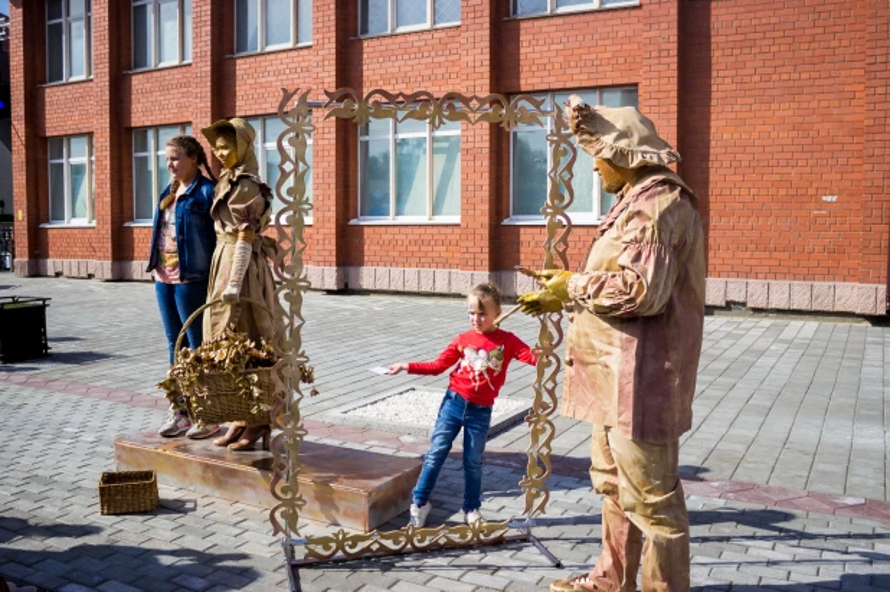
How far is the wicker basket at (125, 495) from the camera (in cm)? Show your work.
Edge pixels: (98, 493), (158, 493)
Actual span ≈ 34.6 cm
Apparent span = 158 - 98 = 60 px
Focal length ≈ 880 px
Depth = focal length × actual span / apparent span = 880 × 34.6 / 60 = 507.5 cm
